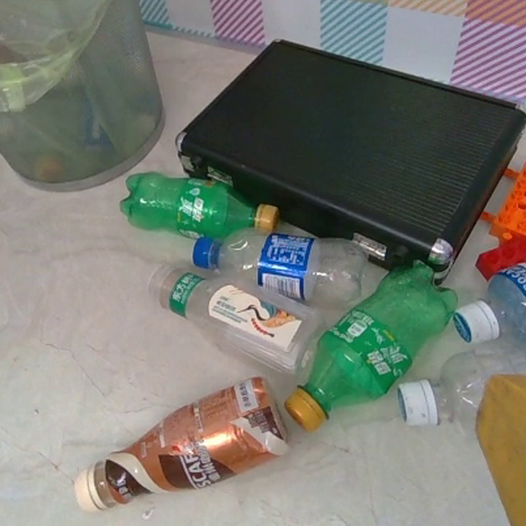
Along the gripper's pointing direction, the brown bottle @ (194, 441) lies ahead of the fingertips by 18.7 cm.
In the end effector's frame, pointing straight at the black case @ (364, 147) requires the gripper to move down.
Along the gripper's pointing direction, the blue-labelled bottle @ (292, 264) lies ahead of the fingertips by 30.9 cm.
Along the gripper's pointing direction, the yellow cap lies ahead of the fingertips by 20.7 cm.
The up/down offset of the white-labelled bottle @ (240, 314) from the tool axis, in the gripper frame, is 18.4 cm down.
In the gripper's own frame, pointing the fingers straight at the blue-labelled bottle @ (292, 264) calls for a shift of 6.4 cm right and 16.2 cm down.
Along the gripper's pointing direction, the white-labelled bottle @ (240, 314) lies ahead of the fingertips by 26.9 cm.
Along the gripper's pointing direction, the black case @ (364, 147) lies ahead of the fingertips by 40.8 cm.
